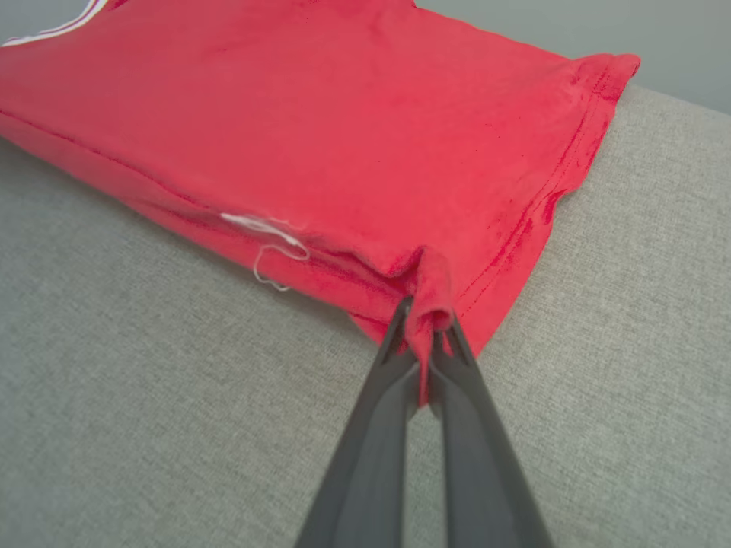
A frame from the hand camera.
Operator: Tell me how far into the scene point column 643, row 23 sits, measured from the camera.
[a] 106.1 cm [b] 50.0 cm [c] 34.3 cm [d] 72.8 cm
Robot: c
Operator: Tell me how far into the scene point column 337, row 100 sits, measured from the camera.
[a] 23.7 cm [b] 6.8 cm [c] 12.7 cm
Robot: a
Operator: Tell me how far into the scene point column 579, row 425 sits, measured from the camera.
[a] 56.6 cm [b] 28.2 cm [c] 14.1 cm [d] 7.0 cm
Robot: c
